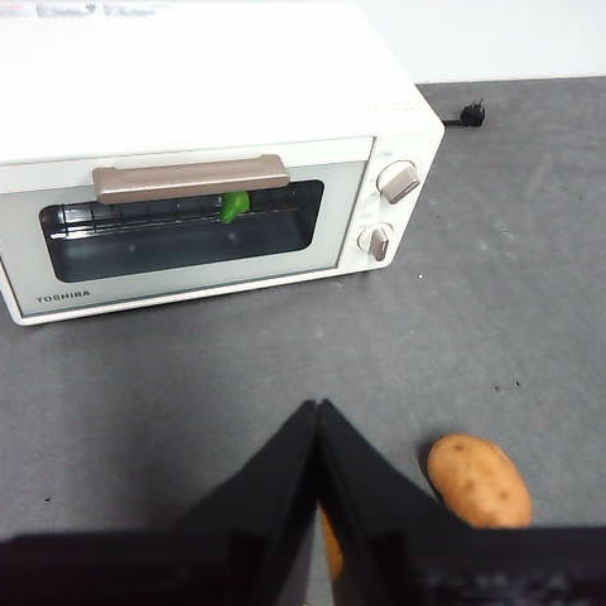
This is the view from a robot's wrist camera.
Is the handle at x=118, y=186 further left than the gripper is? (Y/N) Y
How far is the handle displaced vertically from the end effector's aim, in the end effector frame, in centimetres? up: 1.0
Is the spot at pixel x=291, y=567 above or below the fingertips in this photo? below
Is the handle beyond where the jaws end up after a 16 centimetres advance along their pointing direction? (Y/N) Y
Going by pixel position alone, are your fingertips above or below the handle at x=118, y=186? below
